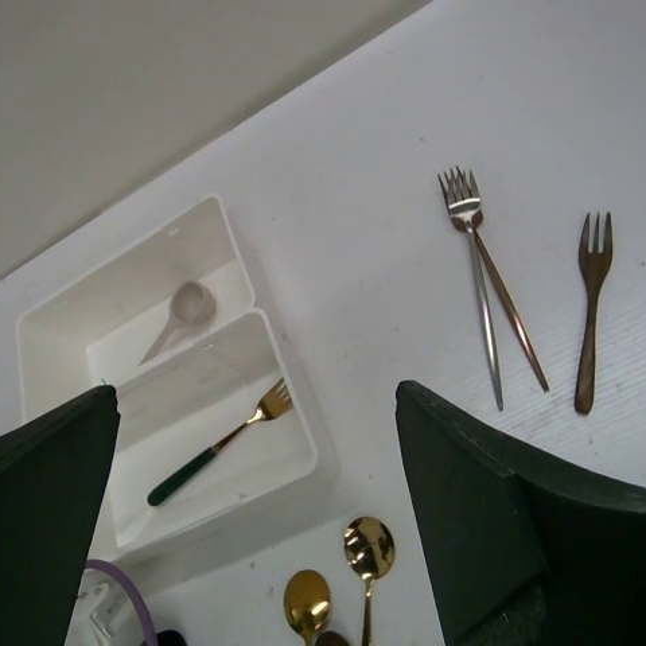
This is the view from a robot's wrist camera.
How much space is there between your fingertips and the copper fork located at (591, 269)?

14.8 inches

